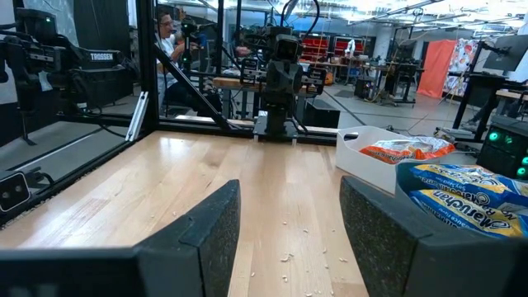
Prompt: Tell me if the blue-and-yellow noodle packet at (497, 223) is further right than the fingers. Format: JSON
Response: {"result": true}

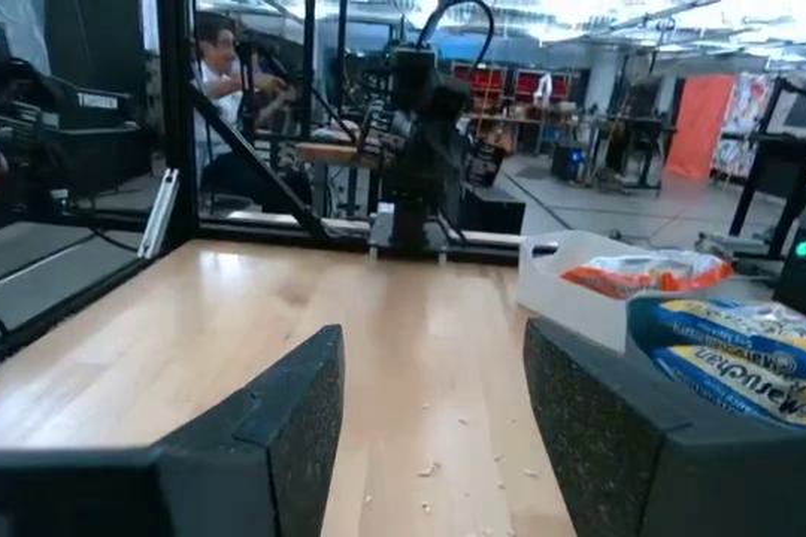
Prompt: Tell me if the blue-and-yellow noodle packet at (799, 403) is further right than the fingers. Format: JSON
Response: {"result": true}

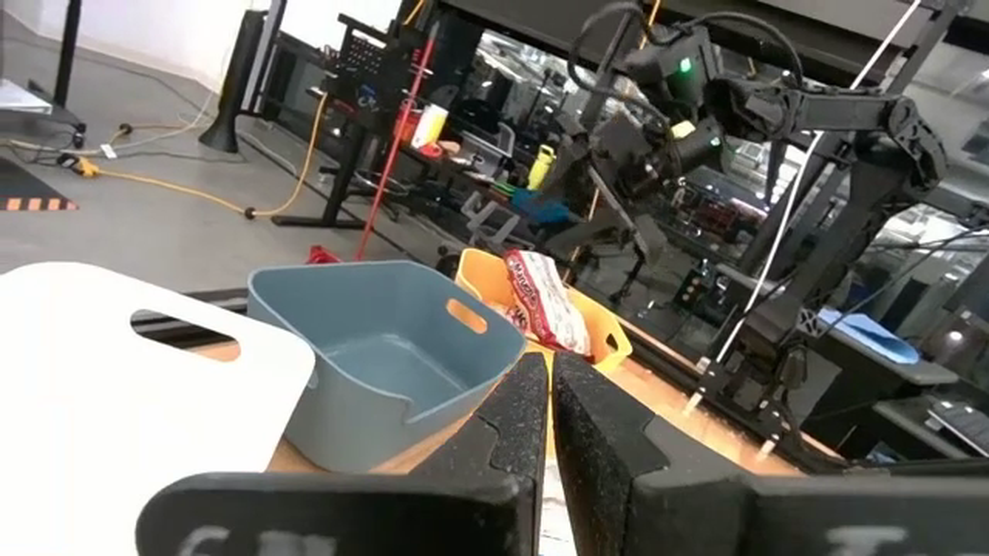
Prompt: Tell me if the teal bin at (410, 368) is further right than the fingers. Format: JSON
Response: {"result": false}

